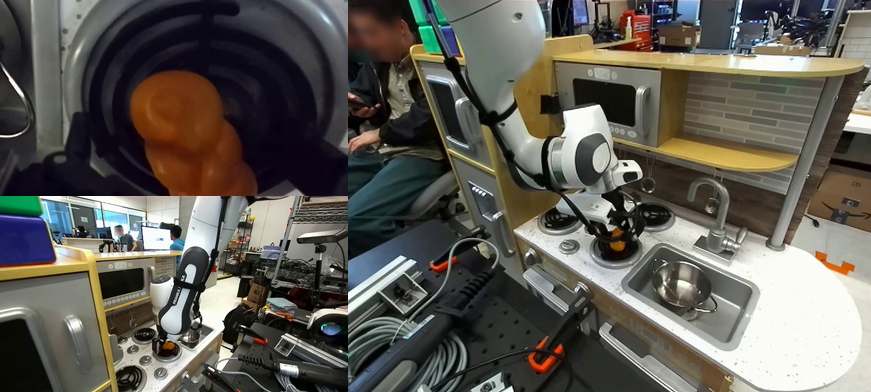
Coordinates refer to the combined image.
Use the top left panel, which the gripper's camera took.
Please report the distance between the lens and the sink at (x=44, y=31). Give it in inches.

6.8 inches

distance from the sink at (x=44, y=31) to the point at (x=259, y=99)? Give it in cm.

10.9 centimeters

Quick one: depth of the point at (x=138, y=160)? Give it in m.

0.187 meters

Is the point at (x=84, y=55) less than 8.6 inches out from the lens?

yes

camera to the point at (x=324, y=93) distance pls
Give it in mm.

173 millimeters

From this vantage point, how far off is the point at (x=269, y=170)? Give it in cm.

18.2 centimeters

